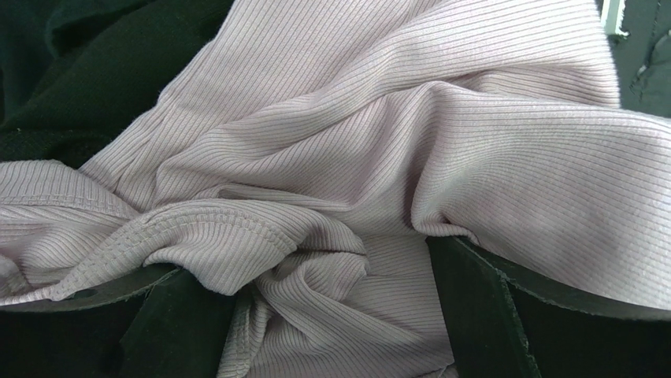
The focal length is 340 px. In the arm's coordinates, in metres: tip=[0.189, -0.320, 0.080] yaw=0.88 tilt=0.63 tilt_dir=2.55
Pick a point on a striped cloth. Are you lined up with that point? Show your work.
Striped cloth: pixel (371, 124)
Going straight down, the gripper lands at: (338, 233)
Gap right in the image ~ 0.012 m
Gap up in the image ~ 0.049 m
Image right, in the arm's axes = (cos(yaw), sin(yaw)) = (cos(0.88), sin(0.88)) = (0.637, 0.771)
Image up, in the arm's axes = (-sin(yaw), cos(yaw)) = (-0.771, 0.637)
Move = gap right * image right + gap up * image up = 0.012 * (0.637, 0.771) + 0.049 * (-0.771, 0.637) = (-0.030, 0.040) m
New position = tip + move = (0.189, -0.320) + (-0.030, 0.040) = (0.159, -0.280) m
Distance to move = sqrt((-0.030)**2 + 0.040**2) = 0.050 m
Lined up (within 0.02 m)? 0.050 >= 0.02, so no
